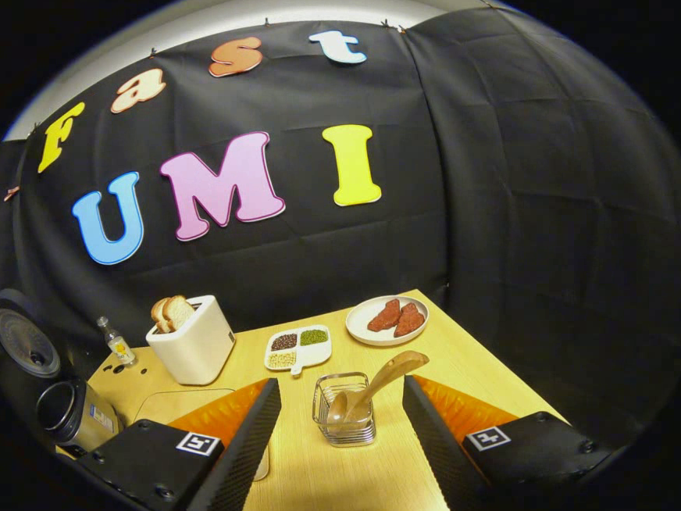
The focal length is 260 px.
The surface at x=477, y=176 nearer to the lens than the chopstick holder at pixel x=344, y=412? Answer yes or no.

No

The surface at x=369, y=416 nearer to the lens than the surface at x=526, y=311? Answer yes or no.

Yes

The surface at x=338, y=244 nearer to the lens than the surface at x=452, y=314? Answer yes or no.

Yes

The surface at x=149, y=228 nearer to the lens than the surface at x=463, y=132? Answer yes or no.

Yes

Measure the straight-line distance from the chopstick holder at pixel x=344, y=412 to the surface at x=369, y=416. Report lengths in centimetres.

The distance is about 3.9 centimetres.

What's the straight distance from the surface at x=477, y=176 over to the surface at x=149, y=228 (centimetres)?

~112.1 centimetres

